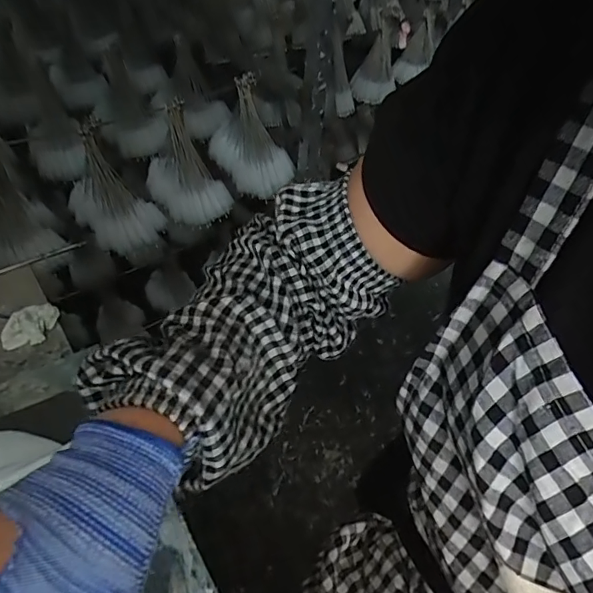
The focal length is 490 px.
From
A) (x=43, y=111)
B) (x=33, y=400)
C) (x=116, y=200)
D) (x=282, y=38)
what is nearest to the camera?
(x=33, y=400)

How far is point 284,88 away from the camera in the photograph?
0.966 m

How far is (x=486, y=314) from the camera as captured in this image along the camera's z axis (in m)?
0.249

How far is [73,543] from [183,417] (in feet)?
0.237

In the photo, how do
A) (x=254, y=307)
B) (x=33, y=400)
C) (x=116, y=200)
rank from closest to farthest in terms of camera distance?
(x=254, y=307)
(x=33, y=400)
(x=116, y=200)

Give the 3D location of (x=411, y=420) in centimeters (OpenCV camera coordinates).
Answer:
(7.4, 8.0, 31.9)

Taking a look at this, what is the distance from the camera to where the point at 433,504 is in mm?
312

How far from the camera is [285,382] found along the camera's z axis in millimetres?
336

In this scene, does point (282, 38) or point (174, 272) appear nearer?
point (282, 38)

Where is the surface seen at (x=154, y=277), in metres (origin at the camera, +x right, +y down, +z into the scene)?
(-0.354, -0.047, 1.235)

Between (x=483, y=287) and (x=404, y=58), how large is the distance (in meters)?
1.059

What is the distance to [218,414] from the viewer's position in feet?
0.839

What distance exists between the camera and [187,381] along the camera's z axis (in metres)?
0.251

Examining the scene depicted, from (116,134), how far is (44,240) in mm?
318

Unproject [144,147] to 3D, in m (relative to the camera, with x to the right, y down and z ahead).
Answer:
(-0.302, -0.297, 0.986)

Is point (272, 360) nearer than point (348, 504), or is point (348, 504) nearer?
point (272, 360)

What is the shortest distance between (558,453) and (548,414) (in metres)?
0.017

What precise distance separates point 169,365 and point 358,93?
1028mm

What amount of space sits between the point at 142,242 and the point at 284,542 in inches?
26.77

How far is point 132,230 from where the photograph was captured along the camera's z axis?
817 millimetres

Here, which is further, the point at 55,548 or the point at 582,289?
the point at 582,289

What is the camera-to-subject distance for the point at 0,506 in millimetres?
199

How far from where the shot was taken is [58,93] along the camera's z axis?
3.270 ft
